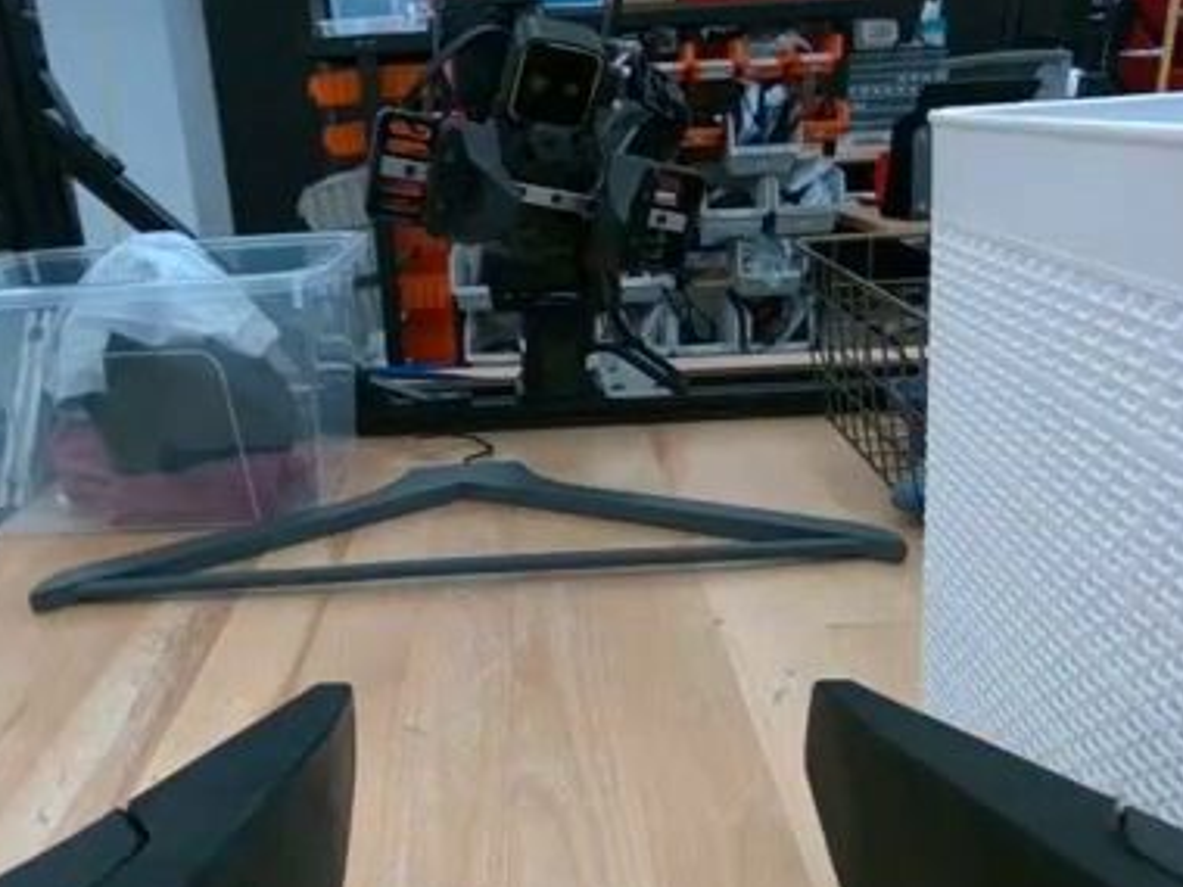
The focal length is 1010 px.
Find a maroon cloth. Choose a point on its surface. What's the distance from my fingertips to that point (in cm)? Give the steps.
Where the fingertips would meet: at (580, 727), depth ≈ 10.9 cm
Maroon cloth: at (231, 493), depth ≈ 60.5 cm
Forward = object depth - fingertip depth = 60.5 - 10.9 = 49.6 cm
Right of the fingertips ≈ -16.1 cm
Down from the fingertips ≈ -5.6 cm
Total distance = √(forward² + right² + down²) = √(49.6² + (-16.1)² + (-5.6)²) = 52.4 cm
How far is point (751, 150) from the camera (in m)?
2.230
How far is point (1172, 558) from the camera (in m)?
0.153
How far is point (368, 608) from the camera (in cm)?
50.6
